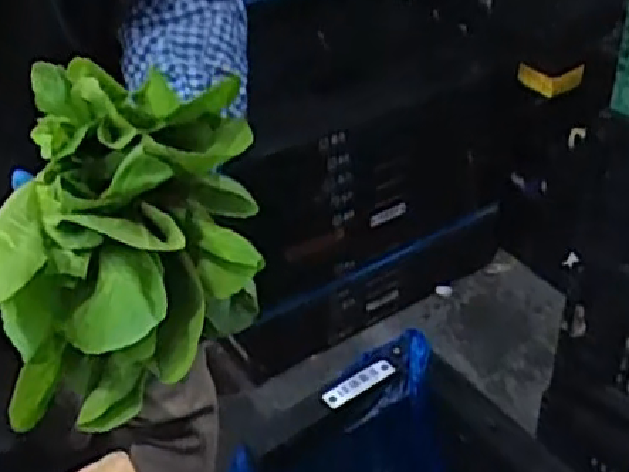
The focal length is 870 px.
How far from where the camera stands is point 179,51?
662 mm

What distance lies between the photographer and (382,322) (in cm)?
166.7

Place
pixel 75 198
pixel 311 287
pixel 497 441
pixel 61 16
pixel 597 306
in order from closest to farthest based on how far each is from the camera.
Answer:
pixel 75 198, pixel 61 16, pixel 497 441, pixel 597 306, pixel 311 287

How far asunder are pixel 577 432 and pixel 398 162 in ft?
1.721

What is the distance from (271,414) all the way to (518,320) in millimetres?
514

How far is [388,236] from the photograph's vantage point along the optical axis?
1556mm

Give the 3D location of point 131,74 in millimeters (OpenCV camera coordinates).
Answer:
(-145, -127, 685)

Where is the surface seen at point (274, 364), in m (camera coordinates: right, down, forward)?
(-0.072, 0.233, 1.573)

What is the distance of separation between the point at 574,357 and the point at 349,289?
532 millimetres

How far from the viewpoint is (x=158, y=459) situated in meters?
1.111

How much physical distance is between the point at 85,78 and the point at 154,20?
251 millimetres

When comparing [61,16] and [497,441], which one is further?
[497,441]

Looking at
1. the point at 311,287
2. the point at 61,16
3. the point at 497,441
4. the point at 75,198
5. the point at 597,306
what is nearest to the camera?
the point at 75,198

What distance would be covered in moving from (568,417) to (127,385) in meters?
0.846

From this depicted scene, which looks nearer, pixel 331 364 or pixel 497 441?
pixel 497 441

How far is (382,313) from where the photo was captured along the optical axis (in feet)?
5.453

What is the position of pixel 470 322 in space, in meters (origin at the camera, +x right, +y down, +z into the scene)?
(0.301, 0.166, 1.675)

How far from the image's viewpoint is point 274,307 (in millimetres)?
1508

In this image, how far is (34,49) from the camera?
2.068ft

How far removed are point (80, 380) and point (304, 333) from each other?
1113 millimetres

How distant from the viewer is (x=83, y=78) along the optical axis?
17.74 inches

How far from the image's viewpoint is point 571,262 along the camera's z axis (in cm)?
102.9
